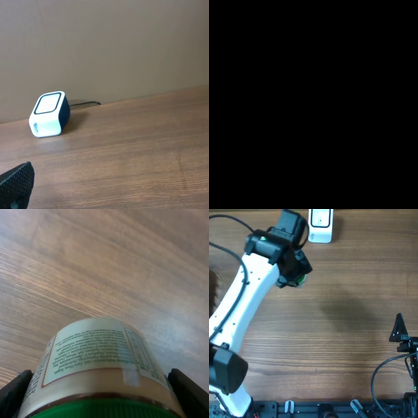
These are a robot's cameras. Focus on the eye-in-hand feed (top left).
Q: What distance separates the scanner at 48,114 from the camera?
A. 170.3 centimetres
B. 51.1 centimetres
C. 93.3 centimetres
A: B
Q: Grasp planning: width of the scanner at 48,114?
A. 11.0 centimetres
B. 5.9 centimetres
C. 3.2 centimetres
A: A
